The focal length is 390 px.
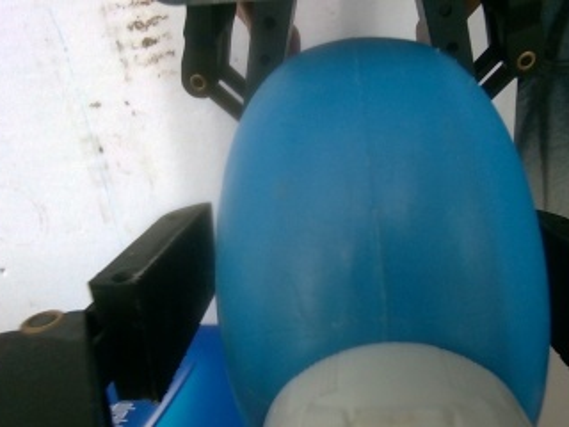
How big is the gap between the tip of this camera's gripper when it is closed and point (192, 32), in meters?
0.075

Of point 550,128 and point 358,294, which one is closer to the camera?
point 358,294

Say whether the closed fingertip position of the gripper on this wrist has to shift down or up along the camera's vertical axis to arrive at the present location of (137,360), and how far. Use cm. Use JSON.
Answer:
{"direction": "down", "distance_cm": 2.0}

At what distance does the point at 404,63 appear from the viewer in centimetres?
7.2

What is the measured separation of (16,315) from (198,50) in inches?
13.84

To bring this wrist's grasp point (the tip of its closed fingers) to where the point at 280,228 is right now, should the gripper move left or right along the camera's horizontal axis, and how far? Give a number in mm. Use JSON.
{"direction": "left", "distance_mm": 21}

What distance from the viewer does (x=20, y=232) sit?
33.1 centimetres

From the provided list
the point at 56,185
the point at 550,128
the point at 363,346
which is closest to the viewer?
the point at 363,346

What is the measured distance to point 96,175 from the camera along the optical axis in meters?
0.303

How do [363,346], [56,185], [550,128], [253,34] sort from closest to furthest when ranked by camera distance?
[363,346] < [253,34] < [56,185] < [550,128]

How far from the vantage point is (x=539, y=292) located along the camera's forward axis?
0.063 metres

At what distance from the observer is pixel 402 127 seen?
6.4 cm

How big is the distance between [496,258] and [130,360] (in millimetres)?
68

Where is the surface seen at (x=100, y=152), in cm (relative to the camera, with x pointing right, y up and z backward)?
(-13.4, 4.5, -29.7)

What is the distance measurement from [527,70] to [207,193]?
0.753 feet

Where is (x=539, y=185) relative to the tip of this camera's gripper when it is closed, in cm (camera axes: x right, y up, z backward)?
(23.1, 3.5, -24.4)

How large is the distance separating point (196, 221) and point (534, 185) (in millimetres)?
378

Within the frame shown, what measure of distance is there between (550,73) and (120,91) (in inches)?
15.08

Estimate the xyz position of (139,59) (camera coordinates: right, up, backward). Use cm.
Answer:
(-9.7, 10.4, -27.0)

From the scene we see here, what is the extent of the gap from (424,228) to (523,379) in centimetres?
3.0

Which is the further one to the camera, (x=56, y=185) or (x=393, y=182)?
(x=56, y=185)

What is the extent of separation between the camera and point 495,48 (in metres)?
0.105

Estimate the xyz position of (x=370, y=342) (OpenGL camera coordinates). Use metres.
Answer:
(0.014, -0.020, -0.060)

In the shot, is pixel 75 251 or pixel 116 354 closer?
pixel 116 354

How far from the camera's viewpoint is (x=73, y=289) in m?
0.342

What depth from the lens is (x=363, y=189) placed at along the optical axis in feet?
0.203

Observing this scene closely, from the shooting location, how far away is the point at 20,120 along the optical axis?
0.979 feet
